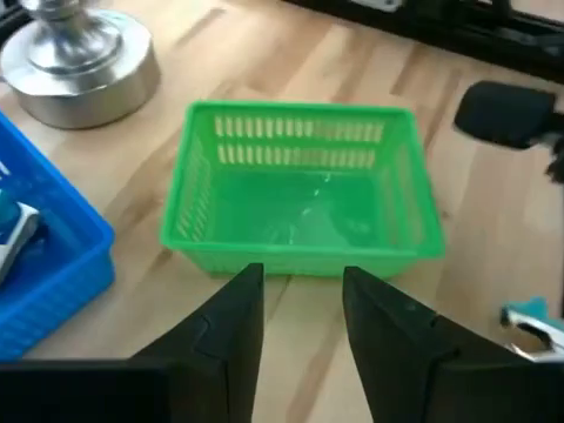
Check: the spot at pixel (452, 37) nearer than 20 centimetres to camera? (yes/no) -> no
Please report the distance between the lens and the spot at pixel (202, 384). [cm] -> 4.7 centimetres
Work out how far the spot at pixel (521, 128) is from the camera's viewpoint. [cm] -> 18.3 centimetres
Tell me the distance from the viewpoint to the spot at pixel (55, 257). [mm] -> 247 millimetres
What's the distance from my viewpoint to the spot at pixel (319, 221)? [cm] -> 27.3 centimetres
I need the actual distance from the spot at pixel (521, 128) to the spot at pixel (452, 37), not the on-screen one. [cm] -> 25.6 centimetres
